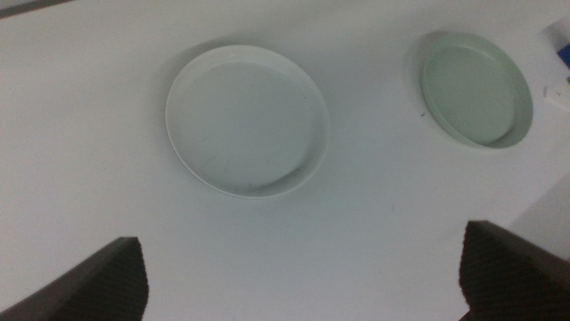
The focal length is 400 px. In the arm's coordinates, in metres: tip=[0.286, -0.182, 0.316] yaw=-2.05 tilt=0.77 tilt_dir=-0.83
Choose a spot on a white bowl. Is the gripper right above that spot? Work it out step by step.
White bowl: at (247, 121)
Where the gripper would land: (196, 293)
Offset right in the image ~ 0.052 m
Offset up in the image ~ 0.189 m
Image right, in the arm's axes = (cos(yaw), sin(yaw)) = (cos(-2.05), sin(-2.05)) = (-0.461, -0.887)
Image up, in the arm's axes = (-sin(yaw), cos(yaw)) = (0.887, -0.461)
Move = offset right * image right + offset up * image up = 0.052 * (-0.461, -0.887) + 0.189 * (0.887, -0.461) = (0.144, -0.133) m
Target = tip + move = (0.286, -0.182) + (0.144, -0.133) = (0.430, -0.315) m
Length of the move = sqrt(0.144**2 + (-0.133)**2) = 0.196 m
Lined up (within 0.02 m)? 0.196 >= 0.02, so no
